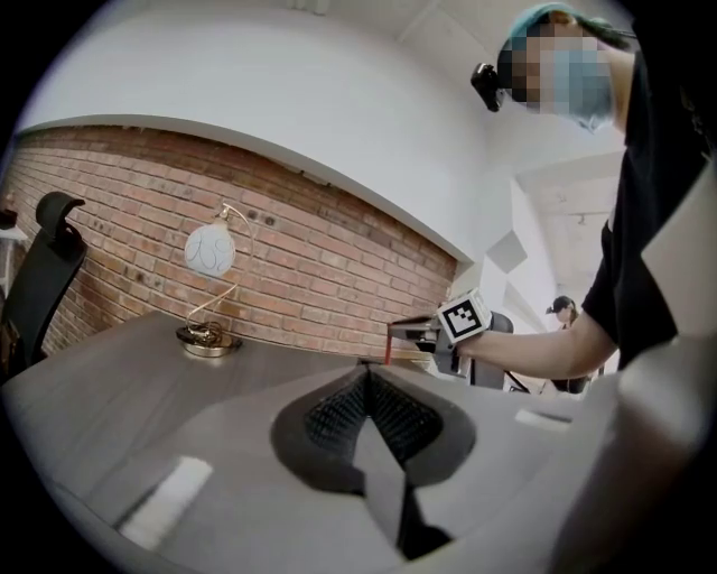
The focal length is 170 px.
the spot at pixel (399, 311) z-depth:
84.0 centimetres
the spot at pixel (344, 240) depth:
69.5 centimetres
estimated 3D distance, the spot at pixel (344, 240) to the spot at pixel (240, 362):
57.3 centimetres
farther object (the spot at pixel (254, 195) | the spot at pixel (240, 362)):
the spot at pixel (254, 195)
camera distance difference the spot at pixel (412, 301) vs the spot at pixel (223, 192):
39.7 centimetres
